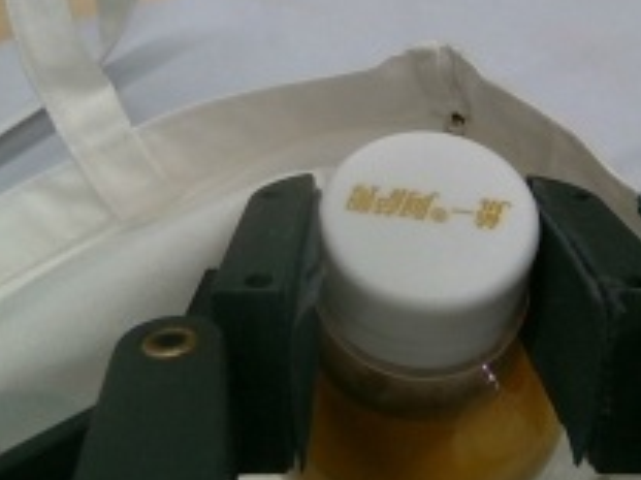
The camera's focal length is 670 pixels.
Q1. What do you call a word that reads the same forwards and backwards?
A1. A palindrome

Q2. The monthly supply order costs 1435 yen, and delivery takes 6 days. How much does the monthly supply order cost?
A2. The monthly supply order costs 1435 yen.

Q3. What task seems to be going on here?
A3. Moving a bottle into or out of a bag

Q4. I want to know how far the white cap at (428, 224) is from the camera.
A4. 91 millimetres

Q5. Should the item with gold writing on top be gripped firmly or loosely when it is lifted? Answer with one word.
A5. Firmly

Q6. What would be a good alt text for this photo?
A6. A dark gripper holds a white-capped bottle of amber liquid by a pale fabric bag.

